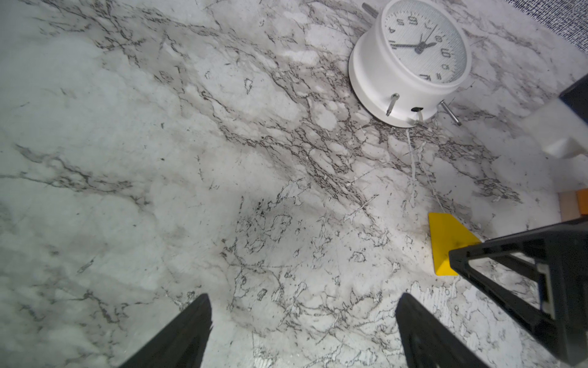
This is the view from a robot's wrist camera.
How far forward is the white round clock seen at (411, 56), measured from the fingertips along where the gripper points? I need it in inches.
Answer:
Roughly 6.6 inches ahead of the tips.
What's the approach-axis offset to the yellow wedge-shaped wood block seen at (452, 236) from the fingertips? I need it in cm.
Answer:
The yellow wedge-shaped wood block seen at (452, 236): 9.3 centimetres.
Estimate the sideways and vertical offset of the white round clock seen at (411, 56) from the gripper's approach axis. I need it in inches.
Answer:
Aligning the claw with the white round clock seen at (411, 56) in the tool frame takes 4.2 inches right and 4.1 inches up.
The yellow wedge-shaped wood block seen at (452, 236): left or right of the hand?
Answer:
My answer: right.
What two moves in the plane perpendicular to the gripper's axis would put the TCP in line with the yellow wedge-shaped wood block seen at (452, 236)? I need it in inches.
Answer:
To line the gripper up with the yellow wedge-shaped wood block seen at (452, 236) in its own frame, it should move 5.7 inches right and 1.5 inches down.
